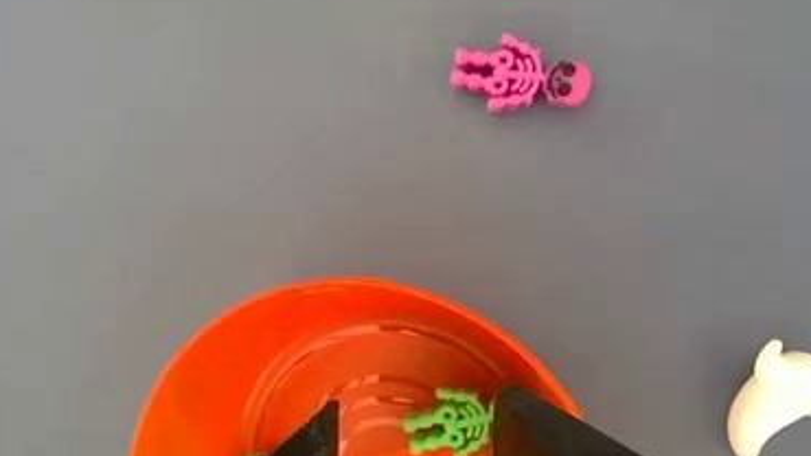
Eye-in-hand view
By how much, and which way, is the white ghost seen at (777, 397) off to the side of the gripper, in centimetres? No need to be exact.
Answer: Right 10cm.
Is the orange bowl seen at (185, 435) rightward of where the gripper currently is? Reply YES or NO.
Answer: NO.
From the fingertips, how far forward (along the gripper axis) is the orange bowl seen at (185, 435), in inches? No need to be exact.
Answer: 3in.
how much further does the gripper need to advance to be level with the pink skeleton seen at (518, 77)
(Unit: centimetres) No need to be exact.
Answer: 9cm.
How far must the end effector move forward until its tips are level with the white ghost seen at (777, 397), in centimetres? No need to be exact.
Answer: 6cm.
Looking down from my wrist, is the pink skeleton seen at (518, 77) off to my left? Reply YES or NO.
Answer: NO.
